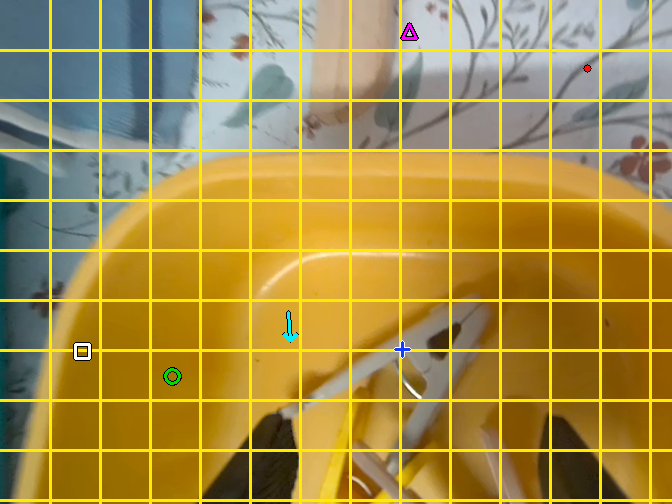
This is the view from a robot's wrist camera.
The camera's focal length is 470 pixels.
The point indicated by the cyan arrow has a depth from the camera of 17.9 cm.
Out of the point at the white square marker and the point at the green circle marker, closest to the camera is the point at the white square marker.
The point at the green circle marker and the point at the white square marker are 3.4 cm apart.
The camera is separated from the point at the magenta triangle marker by 17.6 cm.
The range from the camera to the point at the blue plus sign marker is 15.2 cm.
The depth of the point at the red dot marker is 15.0 cm.
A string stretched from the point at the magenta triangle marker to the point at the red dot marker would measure 7.0 cm.
